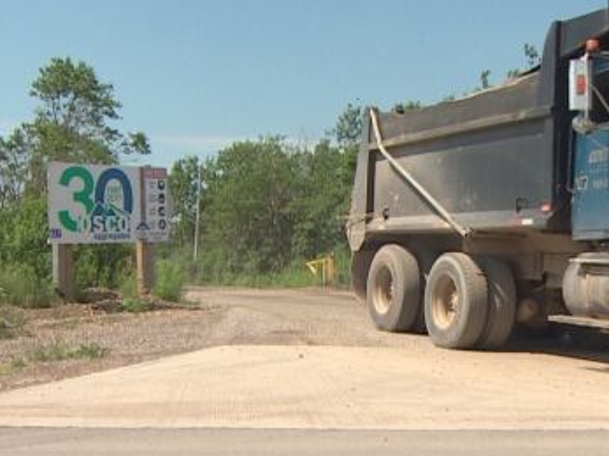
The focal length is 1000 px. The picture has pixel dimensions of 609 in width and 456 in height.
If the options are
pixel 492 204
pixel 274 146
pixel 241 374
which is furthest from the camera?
pixel 274 146

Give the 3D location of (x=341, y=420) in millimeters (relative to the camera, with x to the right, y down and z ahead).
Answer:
(292, 1524, 7884)

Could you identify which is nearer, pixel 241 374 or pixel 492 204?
pixel 241 374

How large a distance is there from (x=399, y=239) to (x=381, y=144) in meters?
1.46

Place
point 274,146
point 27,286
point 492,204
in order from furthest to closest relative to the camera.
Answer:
1. point 274,146
2. point 27,286
3. point 492,204

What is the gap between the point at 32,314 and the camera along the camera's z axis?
677 inches

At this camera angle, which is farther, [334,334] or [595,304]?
[334,334]

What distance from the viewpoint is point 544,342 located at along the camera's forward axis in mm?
13932

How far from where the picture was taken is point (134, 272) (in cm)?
2029

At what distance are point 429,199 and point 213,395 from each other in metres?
5.71

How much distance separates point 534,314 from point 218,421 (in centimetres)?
634

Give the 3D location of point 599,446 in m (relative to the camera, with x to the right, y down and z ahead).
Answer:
(2.04, 1.51, 6.73)

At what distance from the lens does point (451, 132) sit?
43.3 feet

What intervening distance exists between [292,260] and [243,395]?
44084 millimetres

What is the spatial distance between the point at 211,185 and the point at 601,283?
2527 inches

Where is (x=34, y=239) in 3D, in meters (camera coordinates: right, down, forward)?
(-5.11, 0.23, 19.55)

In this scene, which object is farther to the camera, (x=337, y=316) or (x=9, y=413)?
(x=337, y=316)

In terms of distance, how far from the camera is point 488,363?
11.4m

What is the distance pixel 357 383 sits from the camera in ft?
31.6

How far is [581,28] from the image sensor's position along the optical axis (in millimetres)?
10796

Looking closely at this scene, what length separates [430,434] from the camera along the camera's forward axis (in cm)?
729

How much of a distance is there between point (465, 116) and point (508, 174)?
124 centimetres

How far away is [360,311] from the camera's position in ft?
64.2
